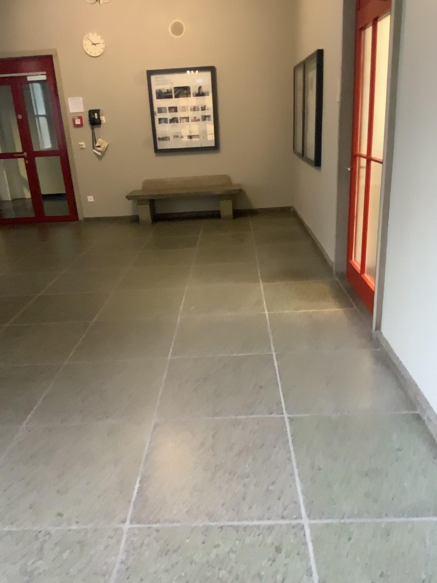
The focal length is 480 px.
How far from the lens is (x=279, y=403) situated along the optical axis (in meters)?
2.58

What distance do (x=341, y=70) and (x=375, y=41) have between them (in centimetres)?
82

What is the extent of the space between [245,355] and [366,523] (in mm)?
1440

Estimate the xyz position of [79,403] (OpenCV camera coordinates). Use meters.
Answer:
(-0.78, 0.66, 2.70)

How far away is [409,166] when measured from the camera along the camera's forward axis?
98.6 inches

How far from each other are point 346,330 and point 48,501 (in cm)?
217

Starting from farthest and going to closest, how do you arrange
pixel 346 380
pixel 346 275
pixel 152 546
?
pixel 346 275 > pixel 346 380 > pixel 152 546

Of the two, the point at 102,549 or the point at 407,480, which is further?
the point at 407,480

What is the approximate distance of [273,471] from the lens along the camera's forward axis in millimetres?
2092

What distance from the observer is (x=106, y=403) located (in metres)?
2.69

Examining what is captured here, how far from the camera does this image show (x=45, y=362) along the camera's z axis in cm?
319

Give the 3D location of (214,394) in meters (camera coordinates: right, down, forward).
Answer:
(-0.02, 0.62, 2.72)

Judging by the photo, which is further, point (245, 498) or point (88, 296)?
point (88, 296)

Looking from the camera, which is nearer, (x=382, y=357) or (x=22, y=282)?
(x=382, y=357)

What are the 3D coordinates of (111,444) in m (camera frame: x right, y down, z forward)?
(-0.52, 0.78, 2.34)

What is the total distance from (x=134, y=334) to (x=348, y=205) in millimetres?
1941

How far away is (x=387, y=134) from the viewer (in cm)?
270

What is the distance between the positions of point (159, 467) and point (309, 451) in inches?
27.1

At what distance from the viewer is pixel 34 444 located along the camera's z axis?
238 cm

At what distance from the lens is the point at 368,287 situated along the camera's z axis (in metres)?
3.42

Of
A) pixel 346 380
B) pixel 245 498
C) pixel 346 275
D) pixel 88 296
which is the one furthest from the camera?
pixel 88 296

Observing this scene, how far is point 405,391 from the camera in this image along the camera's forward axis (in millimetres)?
2541

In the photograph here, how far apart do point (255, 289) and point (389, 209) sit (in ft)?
5.44
